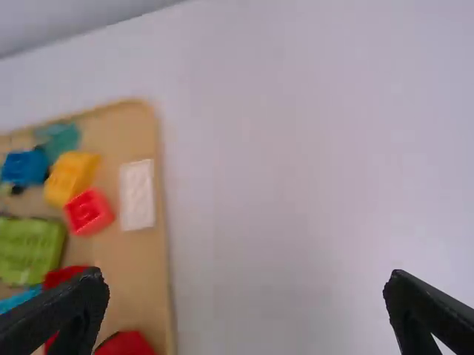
The yellow brick at 71,178 would end up on which side, left or right, if the picture were turned through 360°? Left.
From the camera's point of view, which way should the gripper move to get away from the red brick at 89,211, left or right? Right.
Turned upside down, would this picture show the yellow brick at 71,178 on the gripper's right? Yes.
Which way should the gripper move sideways to back away from the red brick at 89,211, right or left, from the camera's view? Right.
